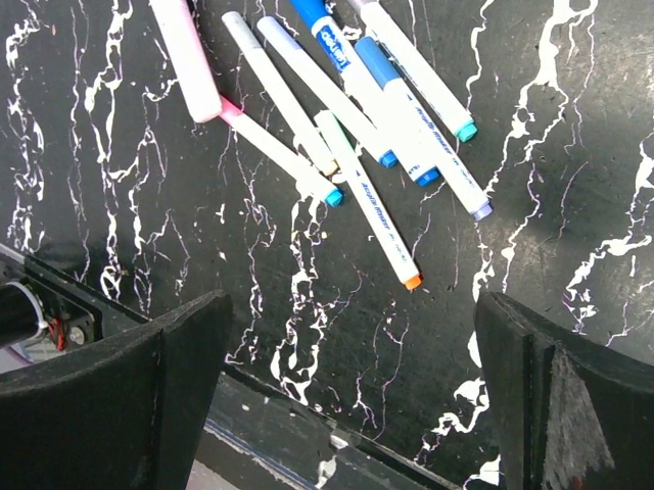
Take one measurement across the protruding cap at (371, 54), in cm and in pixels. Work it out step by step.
True span ≈ 3.0 cm
Edges: (360, 38), (390, 81)
Span in the image = √((390 − 360)² + (81 − 38)²) = 52 px
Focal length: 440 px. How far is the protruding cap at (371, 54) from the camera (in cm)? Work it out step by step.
Distance = focal length × true span / span in the image = 440 × 3.0 / 52 = 25.4 cm
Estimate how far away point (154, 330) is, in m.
0.103
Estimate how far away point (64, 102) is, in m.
0.383
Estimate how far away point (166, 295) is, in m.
0.392
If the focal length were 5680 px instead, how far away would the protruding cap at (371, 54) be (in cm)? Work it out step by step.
Distance = focal length × true span / span in the image = 5680 × 3.0 / 52 = 327.7 cm
